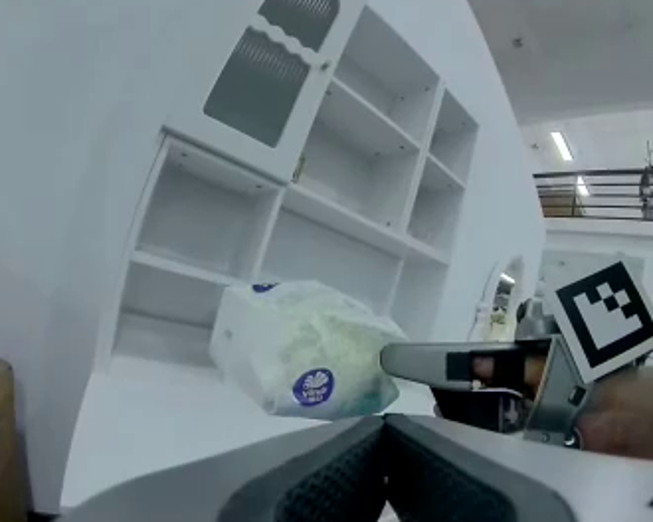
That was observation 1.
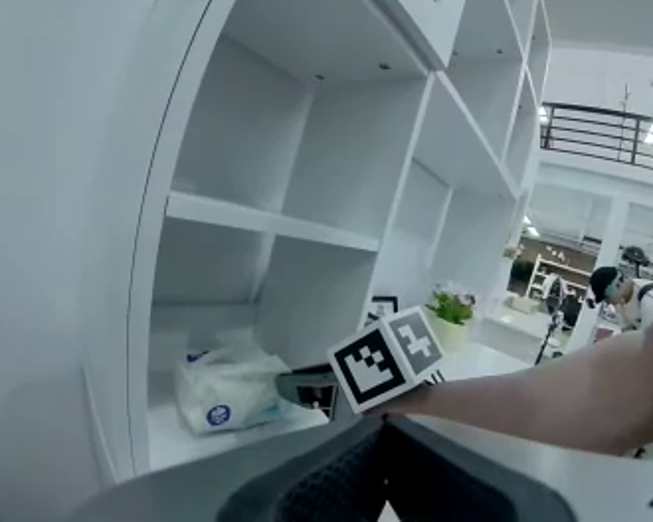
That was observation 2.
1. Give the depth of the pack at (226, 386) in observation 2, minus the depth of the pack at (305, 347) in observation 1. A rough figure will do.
14 cm
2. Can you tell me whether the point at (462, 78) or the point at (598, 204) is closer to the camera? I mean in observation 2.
the point at (462, 78)
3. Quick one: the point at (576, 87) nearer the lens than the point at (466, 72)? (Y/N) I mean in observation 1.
N
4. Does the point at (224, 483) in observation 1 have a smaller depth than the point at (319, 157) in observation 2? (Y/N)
Y
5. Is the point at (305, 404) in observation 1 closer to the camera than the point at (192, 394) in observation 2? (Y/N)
Y
